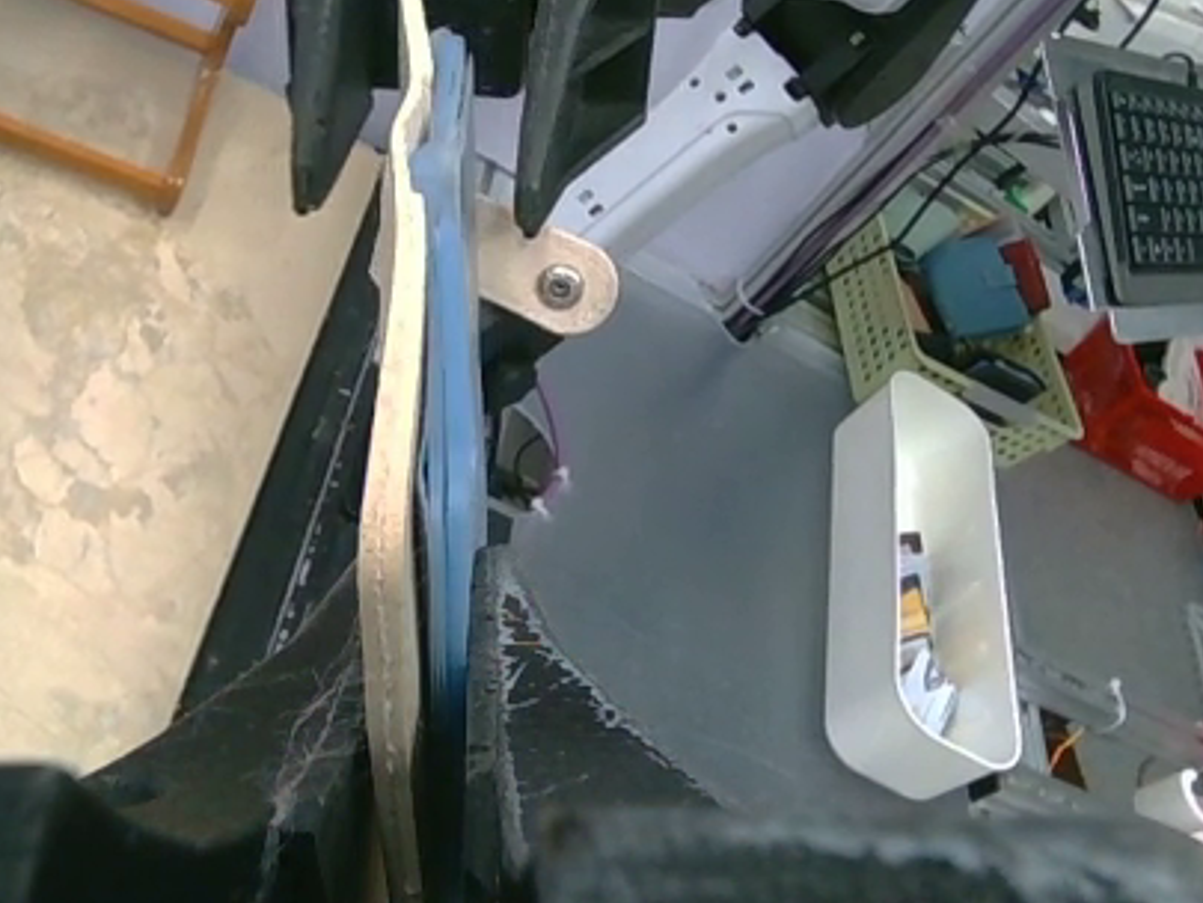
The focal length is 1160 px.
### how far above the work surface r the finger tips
The drop is 18.1 in.

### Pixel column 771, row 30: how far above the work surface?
It's 12.9 in up.

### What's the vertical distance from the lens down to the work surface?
It's 22.8 in up.

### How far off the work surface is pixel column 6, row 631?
Its height is 0.0 in.

